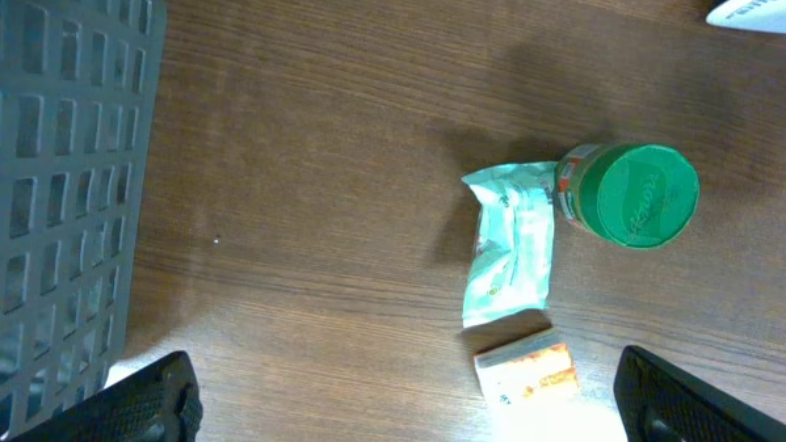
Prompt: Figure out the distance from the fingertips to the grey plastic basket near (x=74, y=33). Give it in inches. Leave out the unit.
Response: 9.6

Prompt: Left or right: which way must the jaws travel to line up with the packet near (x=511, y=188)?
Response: right

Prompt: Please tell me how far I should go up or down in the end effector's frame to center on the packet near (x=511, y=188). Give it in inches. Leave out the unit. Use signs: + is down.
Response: 1.4

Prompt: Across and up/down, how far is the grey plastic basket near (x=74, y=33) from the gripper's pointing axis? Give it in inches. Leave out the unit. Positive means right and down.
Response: (-6.7, -2.5)

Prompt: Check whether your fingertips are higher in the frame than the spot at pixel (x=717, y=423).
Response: yes

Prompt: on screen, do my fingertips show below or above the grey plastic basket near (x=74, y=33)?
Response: below

